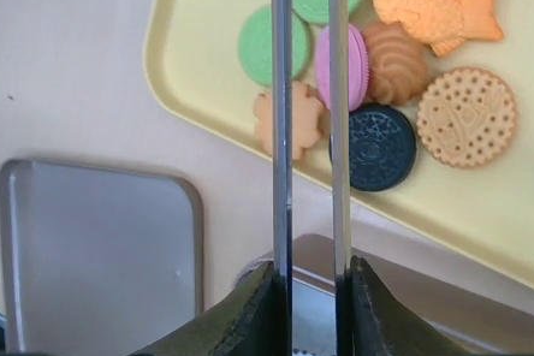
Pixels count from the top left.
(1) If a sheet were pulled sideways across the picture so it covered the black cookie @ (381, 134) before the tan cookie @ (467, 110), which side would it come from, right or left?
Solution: left
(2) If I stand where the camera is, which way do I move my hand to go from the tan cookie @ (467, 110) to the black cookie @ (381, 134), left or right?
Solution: left
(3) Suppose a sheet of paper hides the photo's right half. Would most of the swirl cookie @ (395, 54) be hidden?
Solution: yes
